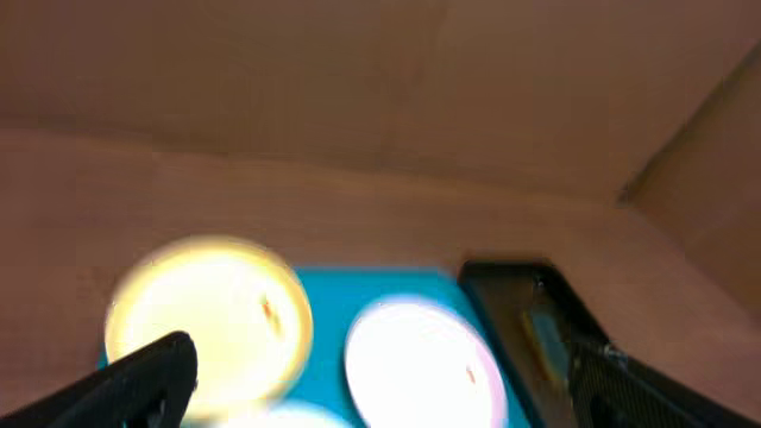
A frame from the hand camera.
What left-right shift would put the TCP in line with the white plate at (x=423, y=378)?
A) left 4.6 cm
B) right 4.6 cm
B) right 4.6 cm
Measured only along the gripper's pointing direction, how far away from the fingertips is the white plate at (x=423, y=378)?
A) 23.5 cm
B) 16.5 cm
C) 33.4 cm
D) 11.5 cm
A) 23.5 cm
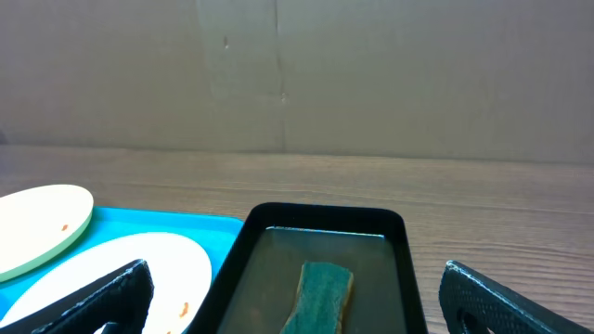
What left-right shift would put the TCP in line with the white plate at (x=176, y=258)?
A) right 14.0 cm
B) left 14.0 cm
B) left 14.0 cm
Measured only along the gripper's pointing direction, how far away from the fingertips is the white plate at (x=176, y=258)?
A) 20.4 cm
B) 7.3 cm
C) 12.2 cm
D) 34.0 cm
A) 20.4 cm
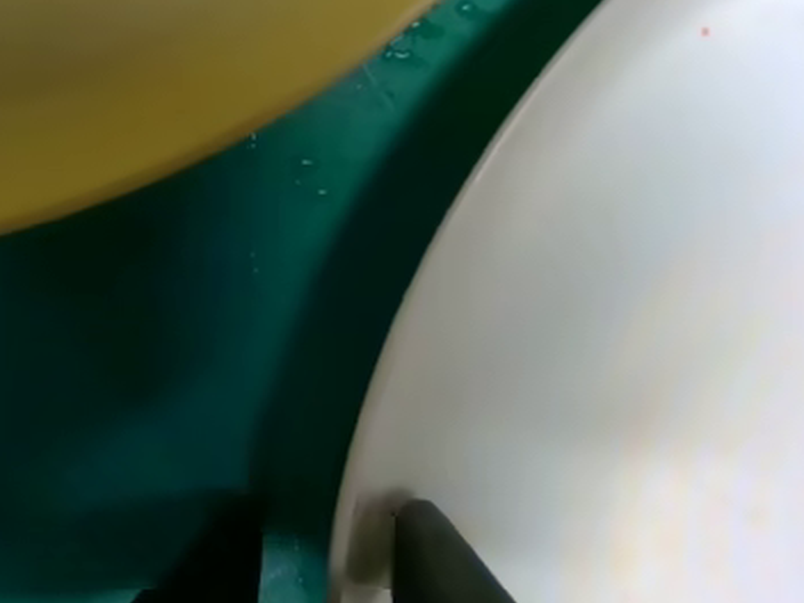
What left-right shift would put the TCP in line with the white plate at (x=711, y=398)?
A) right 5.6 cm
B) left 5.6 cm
A) right 5.6 cm
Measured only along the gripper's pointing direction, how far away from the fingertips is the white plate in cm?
1.6 cm
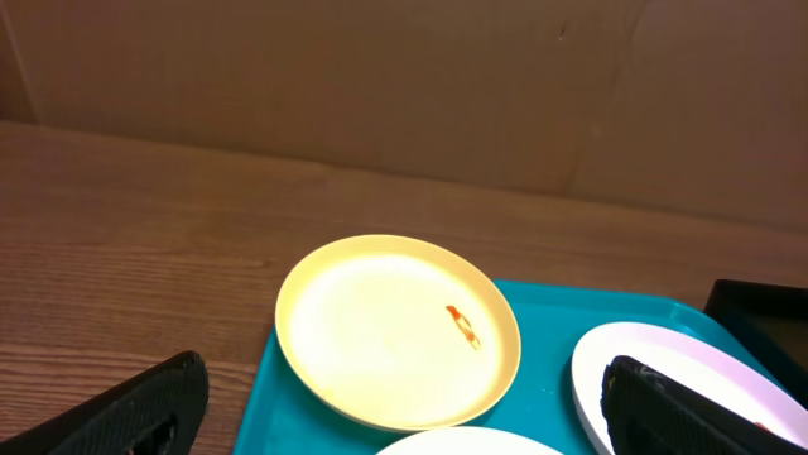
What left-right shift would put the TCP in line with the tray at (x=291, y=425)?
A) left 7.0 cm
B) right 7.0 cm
A) left 7.0 cm
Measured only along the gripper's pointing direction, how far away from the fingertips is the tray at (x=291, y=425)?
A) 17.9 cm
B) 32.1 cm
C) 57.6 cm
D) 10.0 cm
D) 10.0 cm
